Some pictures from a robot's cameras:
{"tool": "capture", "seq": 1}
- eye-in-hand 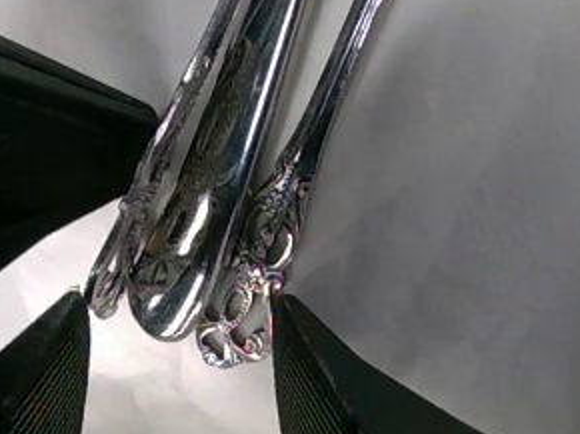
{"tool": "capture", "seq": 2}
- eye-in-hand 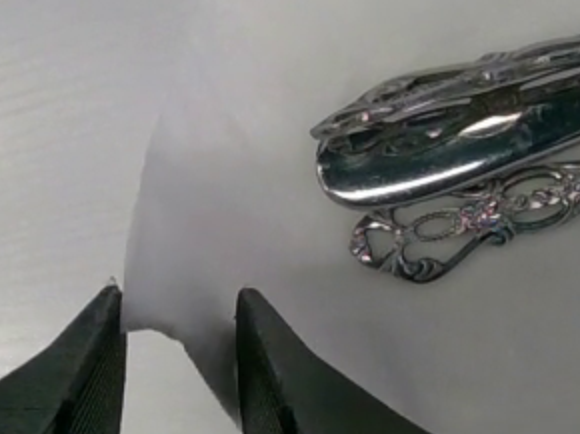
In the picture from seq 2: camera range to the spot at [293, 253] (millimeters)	174
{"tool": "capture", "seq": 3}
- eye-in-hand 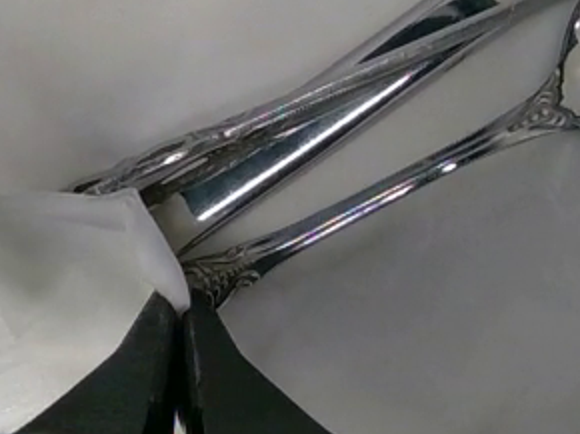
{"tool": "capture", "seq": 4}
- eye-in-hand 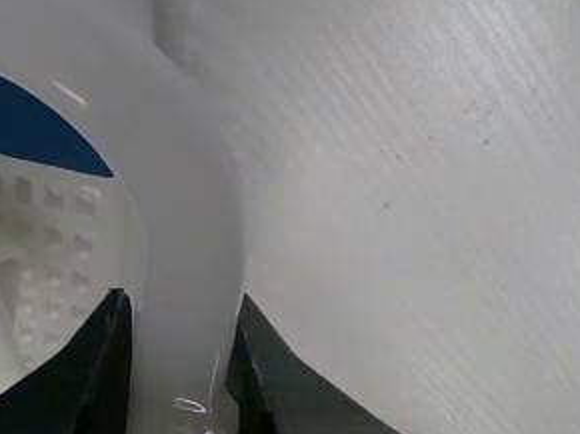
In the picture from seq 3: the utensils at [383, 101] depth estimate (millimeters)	144
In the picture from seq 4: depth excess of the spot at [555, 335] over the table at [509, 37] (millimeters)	56
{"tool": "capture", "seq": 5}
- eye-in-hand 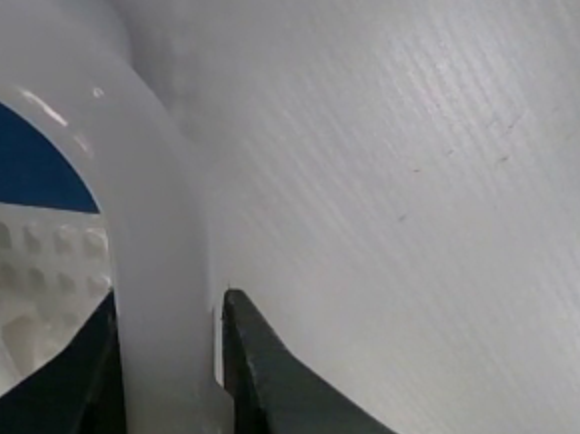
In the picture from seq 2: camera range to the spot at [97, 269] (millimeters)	191
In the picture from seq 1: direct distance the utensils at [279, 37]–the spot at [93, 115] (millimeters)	34
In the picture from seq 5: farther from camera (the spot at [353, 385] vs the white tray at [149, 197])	spot at [353, 385]
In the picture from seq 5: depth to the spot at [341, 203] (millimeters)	219
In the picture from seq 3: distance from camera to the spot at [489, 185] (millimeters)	140
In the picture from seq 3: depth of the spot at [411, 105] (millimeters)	143
